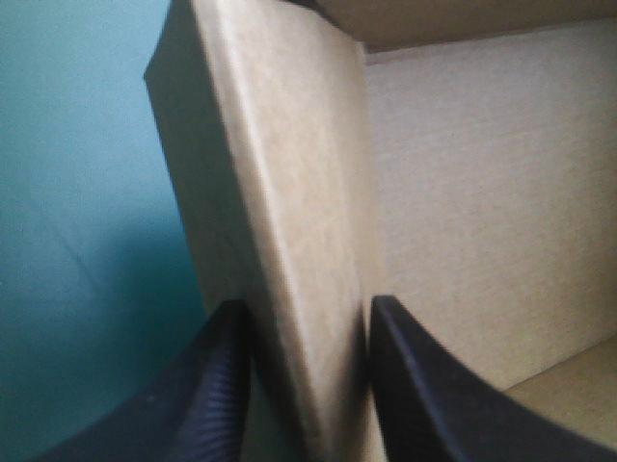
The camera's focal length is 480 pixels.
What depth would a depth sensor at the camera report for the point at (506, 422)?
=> Its depth is about 66 millimetres.
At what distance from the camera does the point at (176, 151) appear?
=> Maybe 132 millimetres.
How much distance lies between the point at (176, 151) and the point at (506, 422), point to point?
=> roughly 102 millimetres
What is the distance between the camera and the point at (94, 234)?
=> Looks like 264 millimetres.
